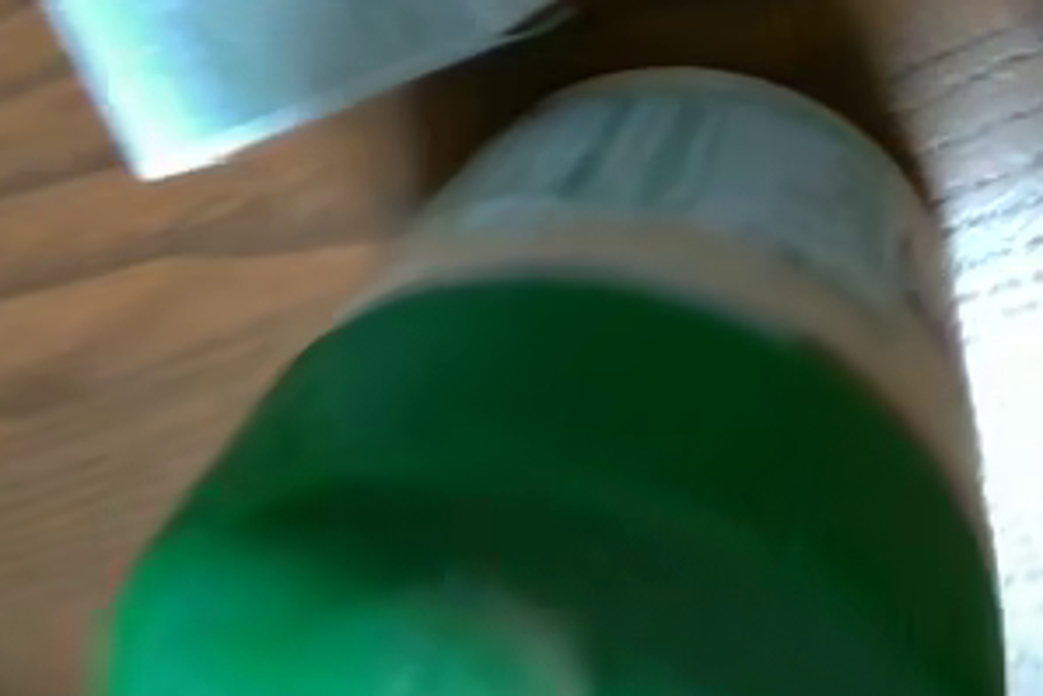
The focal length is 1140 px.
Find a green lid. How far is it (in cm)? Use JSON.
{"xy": [551, 676], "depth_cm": 6.9}
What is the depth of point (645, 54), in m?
0.14
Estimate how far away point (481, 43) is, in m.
0.11
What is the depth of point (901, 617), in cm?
6.8
